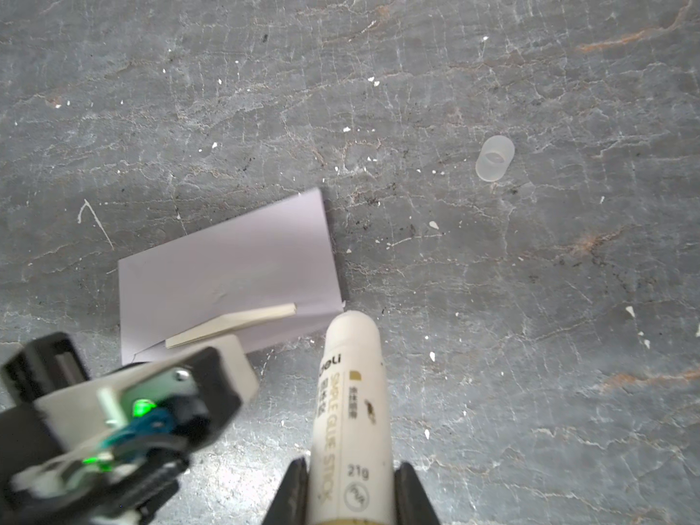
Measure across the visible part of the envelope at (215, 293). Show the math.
Real span ≈ 21.7 cm
Edges: (120, 326), (332, 253)
Span in the image = √((332 − 120)² + (326 − 253)²) = 224 px
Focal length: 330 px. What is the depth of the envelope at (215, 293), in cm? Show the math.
Distance from the camera = focal length × real span / span in the image = 330 × 21.7 / 224 = 32.0 cm
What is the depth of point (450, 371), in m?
0.262
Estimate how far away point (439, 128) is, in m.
0.298
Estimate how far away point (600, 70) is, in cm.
28.3
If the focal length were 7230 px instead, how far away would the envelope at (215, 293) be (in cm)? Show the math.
Distance from the camera = focal length × real span / span in the image = 7230 × 21.7 / 224 = 700.4 cm
